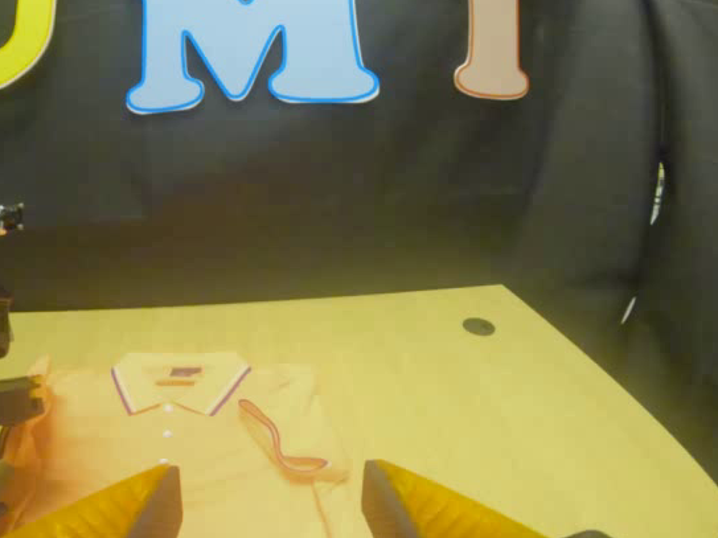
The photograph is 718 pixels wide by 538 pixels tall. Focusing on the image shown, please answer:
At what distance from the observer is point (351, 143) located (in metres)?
0.598

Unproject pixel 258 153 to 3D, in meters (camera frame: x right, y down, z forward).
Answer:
(-0.137, -0.187, 0.568)

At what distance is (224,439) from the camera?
15.14 inches

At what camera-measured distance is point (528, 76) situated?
610 millimetres

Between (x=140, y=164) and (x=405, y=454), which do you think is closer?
(x=405, y=454)

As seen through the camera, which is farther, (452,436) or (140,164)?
(140,164)

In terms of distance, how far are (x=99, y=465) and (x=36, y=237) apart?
433 millimetres

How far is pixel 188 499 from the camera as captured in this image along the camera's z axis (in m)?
0.305

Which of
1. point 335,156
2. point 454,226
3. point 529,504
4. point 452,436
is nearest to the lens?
point 529,504

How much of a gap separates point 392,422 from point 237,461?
17.9cm

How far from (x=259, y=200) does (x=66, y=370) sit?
38.9 cm

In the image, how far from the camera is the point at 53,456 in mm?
299

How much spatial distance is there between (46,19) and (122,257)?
0.459m

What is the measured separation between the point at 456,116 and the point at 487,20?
20.0 cm

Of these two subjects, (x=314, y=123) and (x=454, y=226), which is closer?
(x=314, y=123)

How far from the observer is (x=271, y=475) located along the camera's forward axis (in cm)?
35.0

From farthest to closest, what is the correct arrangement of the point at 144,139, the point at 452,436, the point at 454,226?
the point at 454,226 > the point at 144,139 > the point at 452,436

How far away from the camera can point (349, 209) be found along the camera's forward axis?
0.652 meters

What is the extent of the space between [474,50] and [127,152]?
55.1 cm

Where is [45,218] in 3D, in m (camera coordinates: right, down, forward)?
(-0.469, -0.097, 0.509)

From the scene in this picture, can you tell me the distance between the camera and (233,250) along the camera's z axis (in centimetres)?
63.0

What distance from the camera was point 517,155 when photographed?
686 millimetres

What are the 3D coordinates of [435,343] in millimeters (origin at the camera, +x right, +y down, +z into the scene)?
(117, 122, 612)
